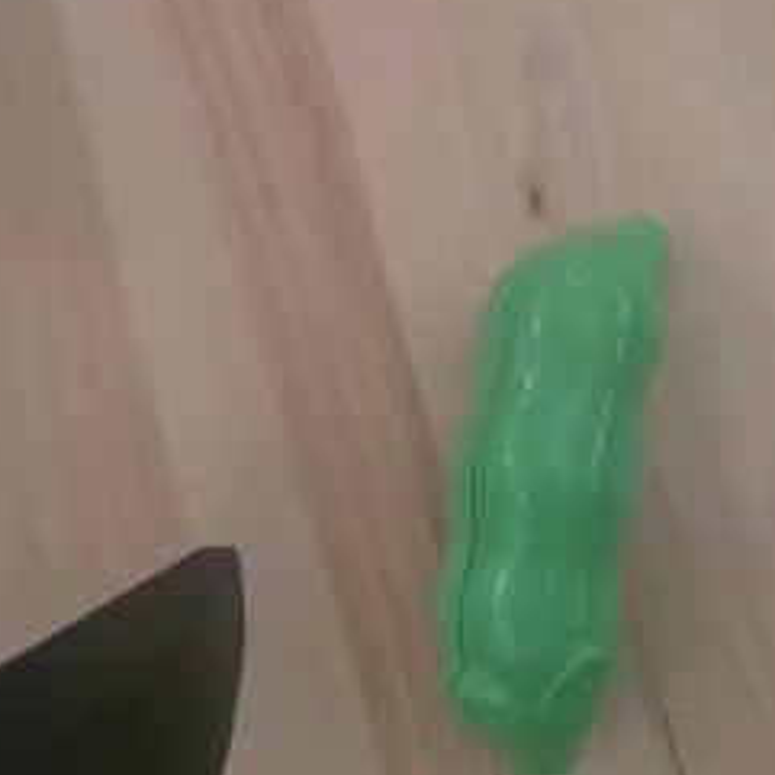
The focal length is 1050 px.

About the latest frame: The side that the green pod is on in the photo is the right.
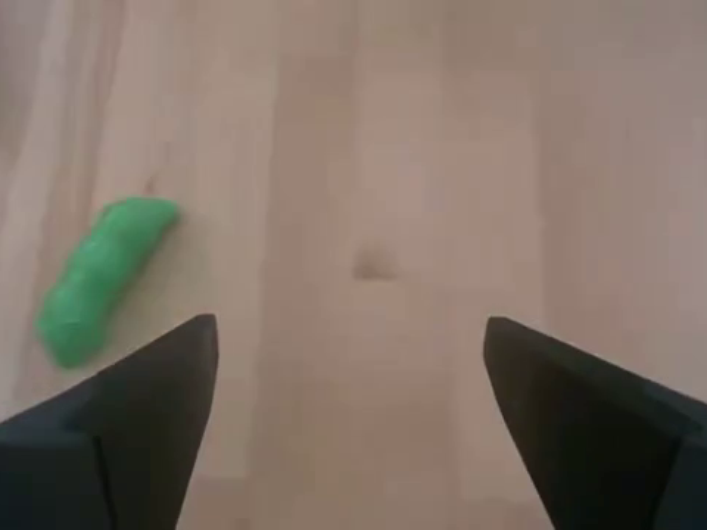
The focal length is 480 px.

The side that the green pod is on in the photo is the left.
